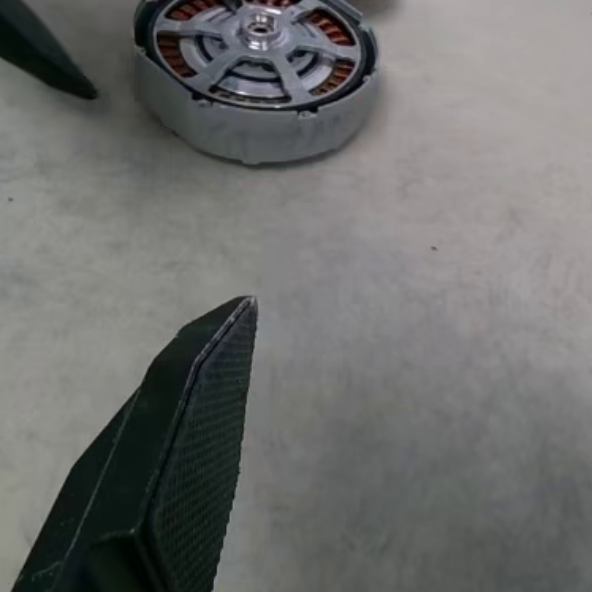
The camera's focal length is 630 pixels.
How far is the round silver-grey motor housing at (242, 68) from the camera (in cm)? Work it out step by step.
Actual size: about 8.1 cm
Endpoints: (137, 56), (374, 84)
Size in pixels = sqrt((374 - 137)^2 + (84 - 56)^2) = 239 px
Depth = focal length * actual size / size in pixels = 630 * 8.1 / 239 = 21.4 cm
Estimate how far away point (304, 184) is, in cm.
22.0
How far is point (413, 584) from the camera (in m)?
0.139
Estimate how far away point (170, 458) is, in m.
0.068
